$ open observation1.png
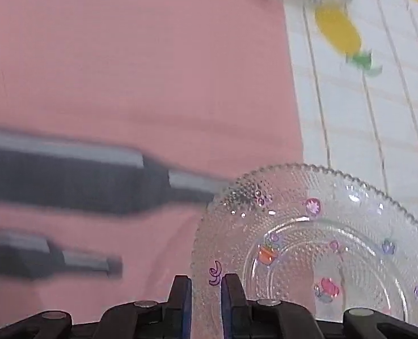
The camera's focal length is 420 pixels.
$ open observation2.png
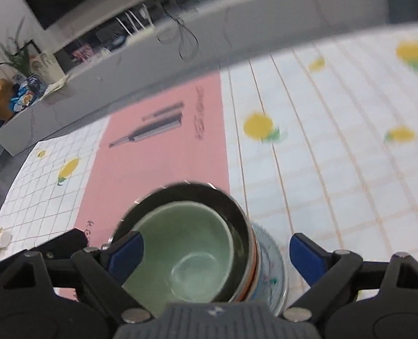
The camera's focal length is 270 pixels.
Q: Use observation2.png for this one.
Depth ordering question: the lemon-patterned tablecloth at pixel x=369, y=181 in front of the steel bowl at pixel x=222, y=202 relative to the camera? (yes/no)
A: No.
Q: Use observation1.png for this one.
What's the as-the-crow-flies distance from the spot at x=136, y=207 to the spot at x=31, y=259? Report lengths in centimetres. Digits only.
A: 6.3
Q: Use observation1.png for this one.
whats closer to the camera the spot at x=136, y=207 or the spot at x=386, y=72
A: spot at x=136, y=207
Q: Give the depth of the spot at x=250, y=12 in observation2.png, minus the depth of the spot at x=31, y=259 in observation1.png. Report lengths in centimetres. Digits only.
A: 109.3
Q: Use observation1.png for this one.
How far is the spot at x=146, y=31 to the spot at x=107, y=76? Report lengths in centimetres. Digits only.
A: 5.0
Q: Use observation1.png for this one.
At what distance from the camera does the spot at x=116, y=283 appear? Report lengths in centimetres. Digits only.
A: 20.6
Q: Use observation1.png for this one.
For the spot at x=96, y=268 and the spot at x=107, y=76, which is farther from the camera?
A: spot at x=107, y=76
